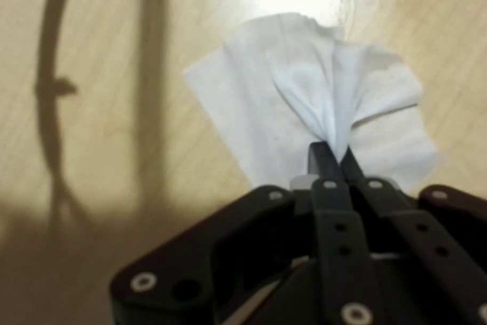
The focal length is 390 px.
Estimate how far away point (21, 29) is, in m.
0.186
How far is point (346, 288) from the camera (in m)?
0.075
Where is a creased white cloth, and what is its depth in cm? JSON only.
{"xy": [294, 87], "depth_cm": 15.9}
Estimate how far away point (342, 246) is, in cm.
9.1
